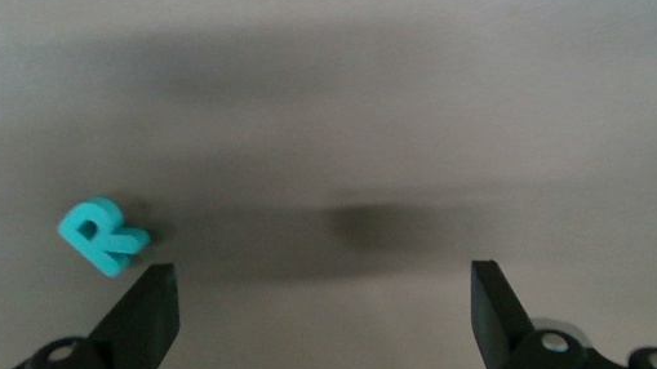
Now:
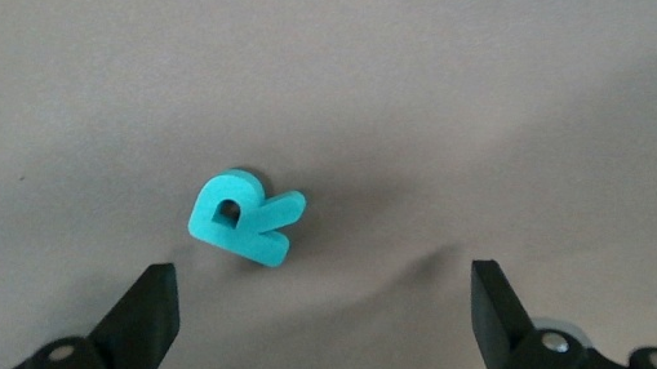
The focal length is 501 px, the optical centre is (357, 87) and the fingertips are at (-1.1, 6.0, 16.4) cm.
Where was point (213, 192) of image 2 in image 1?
[79, 212]
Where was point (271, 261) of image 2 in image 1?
[109, 272]
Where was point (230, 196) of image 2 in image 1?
[91, 218]
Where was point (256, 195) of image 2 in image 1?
[111, 223]
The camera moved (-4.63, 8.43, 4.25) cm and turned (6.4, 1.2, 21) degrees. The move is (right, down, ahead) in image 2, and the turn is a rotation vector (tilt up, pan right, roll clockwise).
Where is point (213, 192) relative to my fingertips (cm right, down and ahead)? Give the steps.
In image 1: (79, 212)
Lens distortion: small
Without the rotation = (79, 212) rotated by (-6.4, -1.2, -21) degrees = (130, 374)
Shift in y = 374 - 192 = 182 px
Pixels from centre = 374 - 87 = 287 px
Depth = (focal length * move down - pixels from centre * move ahead) / shift = (501 * 8.43 - 287 * 4.25) / 182 = (4223.43 - 1219.75) / 182 = 3003.68 / 182 = 16.5 cm
Right of the camera = (x - centre x) * depth / focal length = (213 - 357) * 16.5 / 501 = -4.7 cm
Down from the camera = (y - centre y) * depth / focal length = (192 - 87) * 16.5 / 501 = 3.5 cm
Offset = (right, down, depth) - fingertips = (-4.7, 3.5, 16.5) - (-1.1, 6.0, 16.4) = (-3.6, -2.5, 0.1) cm
Between the fingers? no
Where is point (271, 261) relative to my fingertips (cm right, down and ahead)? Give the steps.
In image 1: (109, 272)
Lens distortion: small
Without the rotation = (109, 272) rotated by (-6.4, -1.2, -21) degrees = (180, 426)
Shift in y = 426 - 261 = 165 px
Pixels from centre = 426 - 87 = 339 px
Depth = (focal length * move down - pixels from centre * move ahead) / shift = (501 * 8.43 - 339 * 4.25) / 165 = (4223.43 - 1440.75) / 165 = 2782.68 / 165 = 16.9 cm
Right of the camera = (x - centre x) * depth / focal length = (271 - 357) * 16.9 / 501 = -2.9 cm
Down from the camera = (y - centre y) * depth / focal length = (261 - 87) * 16.9 / 501 = 5.9 cm
Offset = (right, down, depth) - fingertips = (-2.9, 5.9, 16.9) - (-1.1, 6.0, 16.4) = (-1.8, -0.1, 0.5) cm
Between the fingers? yes
